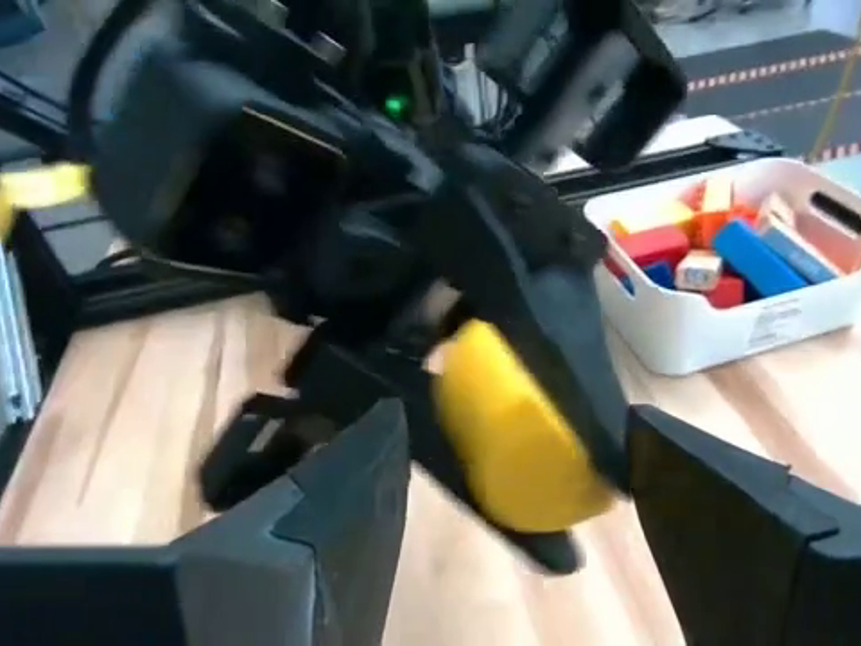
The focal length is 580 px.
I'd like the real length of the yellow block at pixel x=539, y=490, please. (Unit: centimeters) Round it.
Probably 5 centimeters.
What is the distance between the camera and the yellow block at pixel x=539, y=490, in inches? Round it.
Somewhere near 4 inches.
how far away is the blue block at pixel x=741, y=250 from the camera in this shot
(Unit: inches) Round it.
16 inches from the camera.
